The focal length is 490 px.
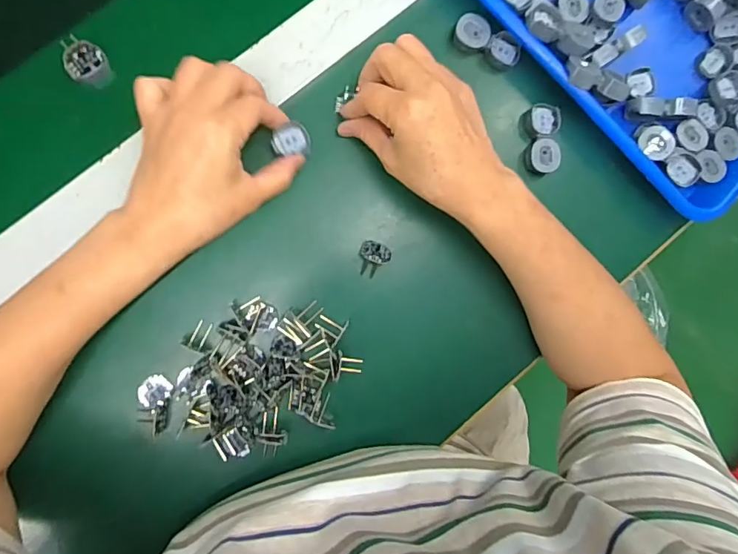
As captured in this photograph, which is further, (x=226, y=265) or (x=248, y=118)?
(x=226, y=265)

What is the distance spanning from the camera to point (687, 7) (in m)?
0.408

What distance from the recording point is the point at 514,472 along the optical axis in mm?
346

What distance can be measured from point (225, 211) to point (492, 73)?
25.4 centimetres

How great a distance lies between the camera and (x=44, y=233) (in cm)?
36.8

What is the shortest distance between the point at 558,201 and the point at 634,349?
0.140m

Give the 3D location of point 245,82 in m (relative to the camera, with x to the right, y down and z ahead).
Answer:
(-0.086, -0.137, 0.342)

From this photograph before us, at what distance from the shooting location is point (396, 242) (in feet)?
1.348

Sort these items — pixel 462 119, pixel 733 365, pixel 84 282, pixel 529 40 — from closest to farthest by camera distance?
1. pixel 84 282
2. pixel 462 119
3. pixel 529 40
4. pixel 733 365

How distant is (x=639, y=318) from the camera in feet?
1.248

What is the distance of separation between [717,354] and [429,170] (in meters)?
1.323

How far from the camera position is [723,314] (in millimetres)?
1287

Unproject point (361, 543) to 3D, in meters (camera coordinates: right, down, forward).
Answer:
(-0.004, 0.162, 0.304)

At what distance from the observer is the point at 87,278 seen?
0.989 ft

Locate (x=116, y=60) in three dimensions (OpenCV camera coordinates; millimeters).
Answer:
(-200, -172, 386)

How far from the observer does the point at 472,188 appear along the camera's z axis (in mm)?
338

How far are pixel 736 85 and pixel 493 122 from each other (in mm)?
204

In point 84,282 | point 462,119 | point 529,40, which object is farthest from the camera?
point 529,40

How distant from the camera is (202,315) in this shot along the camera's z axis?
0.384 m

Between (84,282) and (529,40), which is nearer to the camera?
(84,282)

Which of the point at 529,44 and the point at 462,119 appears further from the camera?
the point at 529,44

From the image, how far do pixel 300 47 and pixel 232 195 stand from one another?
0.477 ft

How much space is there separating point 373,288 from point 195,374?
0.507 ft
